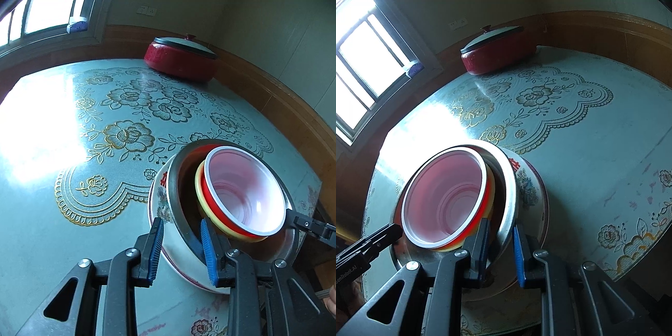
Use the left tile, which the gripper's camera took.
the pale blue floral cloth at pixel (x=53, y=233) further than 0.21 metres from cam
(Y/N)
N

Let me know how far beyond the yellow bowl at pixel (x=198, y=191) the spot at pixel (x=48, y=180) sits along the viewing direction. Report lengths in meters. No need to be exact.
0.03 metres

How far are the pale blue floral cloth at pixel (x=53, y=233) and the red lidded pot at pixel (x=181, y=61) from each other (meters)? No need to be exact.
0.63 metres

Camera distance of the red lidded pot at pixel (x=181, y=61) (meters)? No need to be exact.
0.51 metres

How much distance lies between the white floral bowl at pixel (x=180, y=261) and the steel bowl at pixel (x=180, y=220), point to point (meters)? No need to be exact.
0.04 metres

Distance of the white floral bowl at pixel (x=180, y=261) from the lens (meters)? No need to be exact.
0.12 metres

